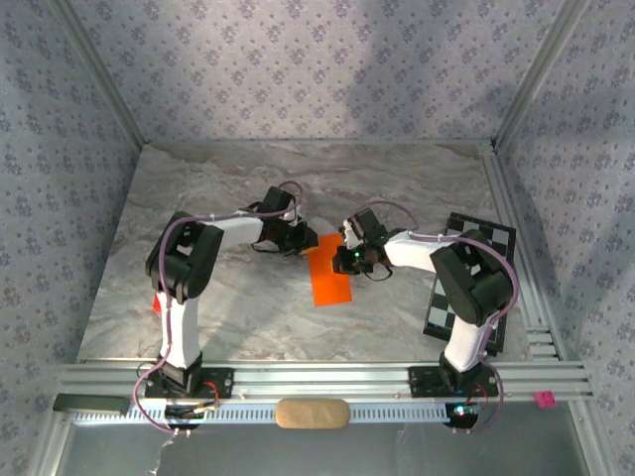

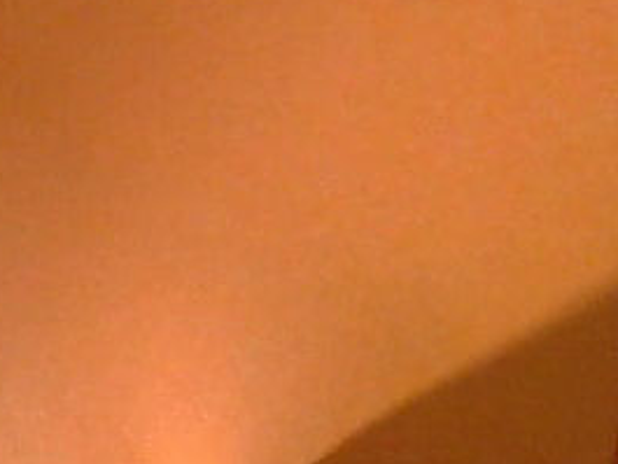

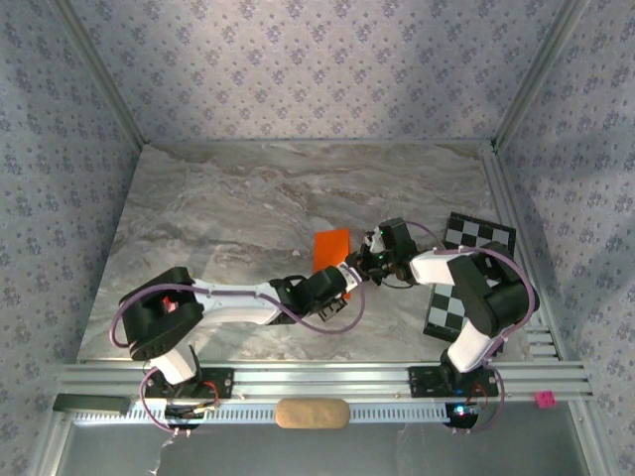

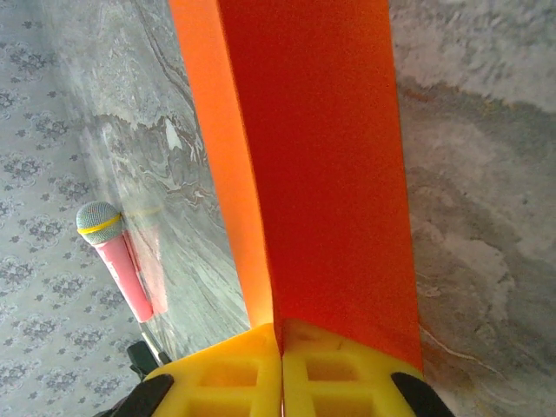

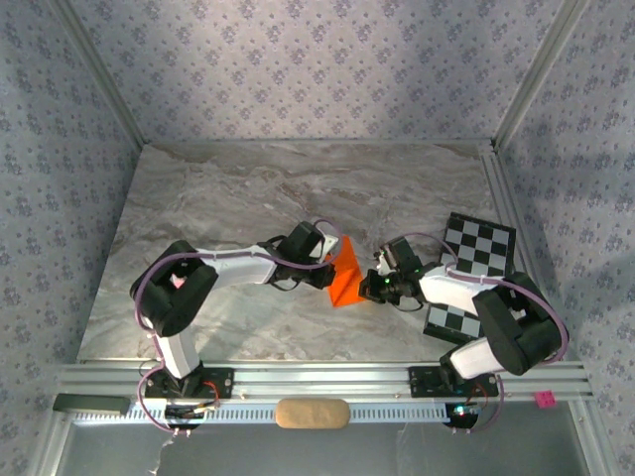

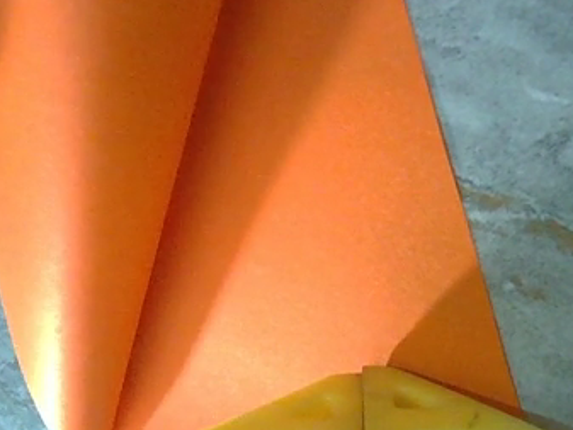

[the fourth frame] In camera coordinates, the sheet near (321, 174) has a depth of 0.08 m.
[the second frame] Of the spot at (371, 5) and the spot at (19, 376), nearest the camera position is the spot at (371, 5).
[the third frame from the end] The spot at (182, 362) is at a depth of 0.07 m.
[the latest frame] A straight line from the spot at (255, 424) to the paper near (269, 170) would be 0.03 m long.
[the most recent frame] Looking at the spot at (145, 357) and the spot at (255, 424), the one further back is the spot at (145, 357).
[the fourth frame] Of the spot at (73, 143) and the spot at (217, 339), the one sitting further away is the spot at (73, 143).
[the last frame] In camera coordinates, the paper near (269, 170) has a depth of 0.09 m.
